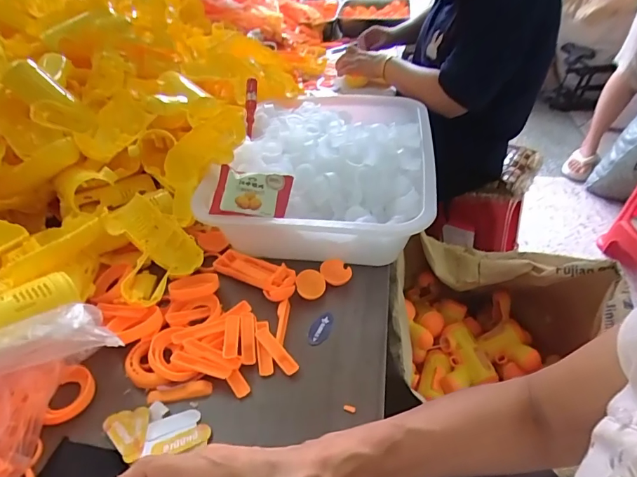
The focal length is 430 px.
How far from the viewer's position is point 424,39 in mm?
1040

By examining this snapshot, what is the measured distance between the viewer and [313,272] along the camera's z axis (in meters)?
0.52

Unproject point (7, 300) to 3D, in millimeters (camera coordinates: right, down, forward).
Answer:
(-282, 56, 390)

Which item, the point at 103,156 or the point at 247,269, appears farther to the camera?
the point at 103,156

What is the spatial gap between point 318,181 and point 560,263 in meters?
0.53

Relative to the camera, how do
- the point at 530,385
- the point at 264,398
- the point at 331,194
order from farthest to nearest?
the point at 331,194 → the point at 264,398 → the point at 530,385

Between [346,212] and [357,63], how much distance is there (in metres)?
0.65

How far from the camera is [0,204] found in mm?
584

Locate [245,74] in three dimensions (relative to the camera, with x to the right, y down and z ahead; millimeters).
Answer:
(-152, -341, 892)

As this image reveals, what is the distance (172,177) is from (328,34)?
1.13 m

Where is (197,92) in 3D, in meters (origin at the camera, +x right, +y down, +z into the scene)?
(-0.190, -0.229, 0.675)

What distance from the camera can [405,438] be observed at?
0.32 m

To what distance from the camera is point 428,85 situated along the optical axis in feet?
3.27

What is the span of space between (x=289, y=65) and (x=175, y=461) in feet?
3.47

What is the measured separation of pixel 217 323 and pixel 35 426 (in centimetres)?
18.7

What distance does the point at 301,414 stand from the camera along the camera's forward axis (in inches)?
15.88

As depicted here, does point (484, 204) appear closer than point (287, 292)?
No

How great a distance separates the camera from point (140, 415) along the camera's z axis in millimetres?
404

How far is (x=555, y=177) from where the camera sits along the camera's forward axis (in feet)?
7.13

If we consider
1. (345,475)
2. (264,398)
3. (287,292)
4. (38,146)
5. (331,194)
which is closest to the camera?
(345,475)

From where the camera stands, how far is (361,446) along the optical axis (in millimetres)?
300

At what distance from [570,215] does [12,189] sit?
2.01 metres

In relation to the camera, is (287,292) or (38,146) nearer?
(287,292)
